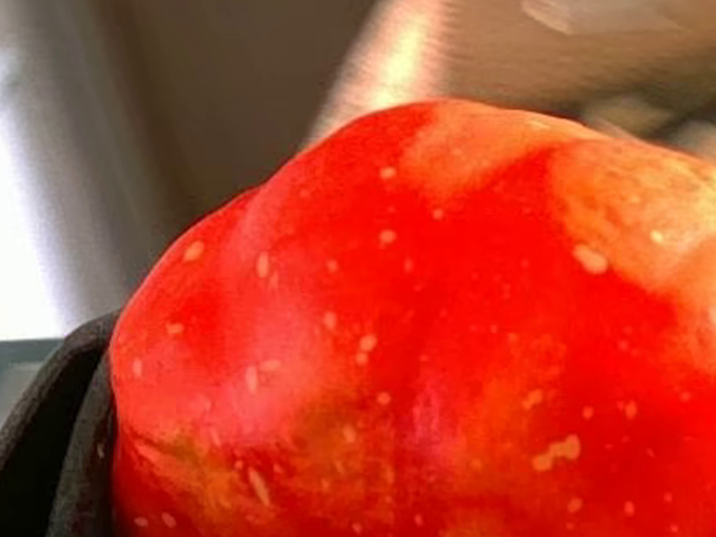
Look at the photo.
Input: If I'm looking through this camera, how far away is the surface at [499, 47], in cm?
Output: about 86.8 cm
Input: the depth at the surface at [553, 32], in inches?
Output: about 34.0 in
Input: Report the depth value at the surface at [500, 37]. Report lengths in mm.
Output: about 865 mm
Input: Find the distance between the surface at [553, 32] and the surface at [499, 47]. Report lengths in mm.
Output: about 42 mm
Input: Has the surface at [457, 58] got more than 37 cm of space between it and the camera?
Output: yes
